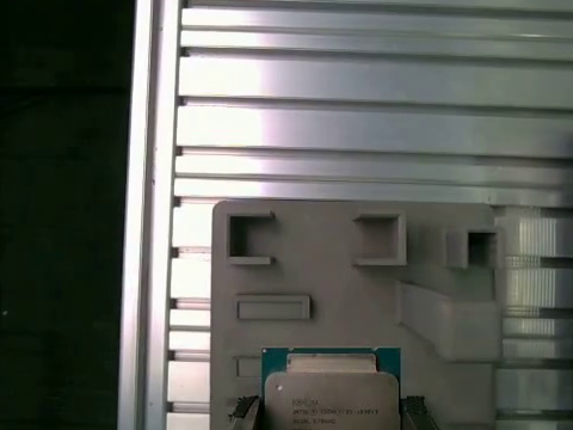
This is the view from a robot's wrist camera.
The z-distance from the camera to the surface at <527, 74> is 37 cm.
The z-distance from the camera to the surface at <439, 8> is 38 cm.
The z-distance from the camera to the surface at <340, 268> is 36 cm.
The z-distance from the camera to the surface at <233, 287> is 36 cm.
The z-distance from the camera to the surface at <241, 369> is 35 cm.
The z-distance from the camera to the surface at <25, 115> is 122 cm.
